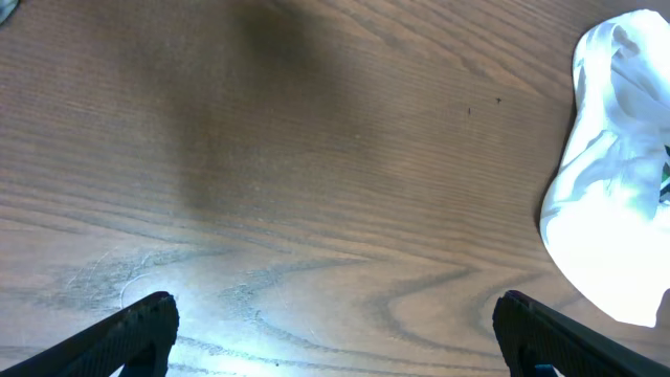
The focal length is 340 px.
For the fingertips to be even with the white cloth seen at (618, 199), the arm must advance 25.6 centimetres.
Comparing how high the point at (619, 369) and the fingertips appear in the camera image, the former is lower.
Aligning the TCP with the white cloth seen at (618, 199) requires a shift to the right.
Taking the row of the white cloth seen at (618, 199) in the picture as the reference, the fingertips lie below it.
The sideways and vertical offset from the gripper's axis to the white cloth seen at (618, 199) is 30.8 centimetres right and 10.0 centimetres down.
